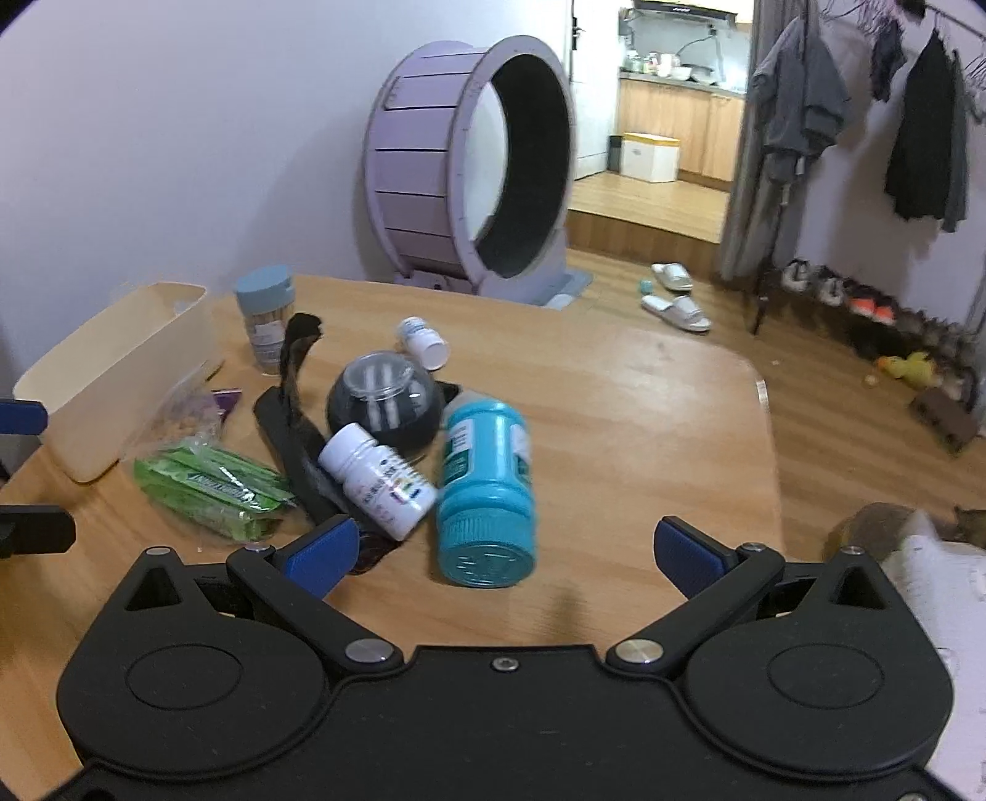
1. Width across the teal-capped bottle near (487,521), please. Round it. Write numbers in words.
four centimetres
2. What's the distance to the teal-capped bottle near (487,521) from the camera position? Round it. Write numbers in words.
nineteen centimetres
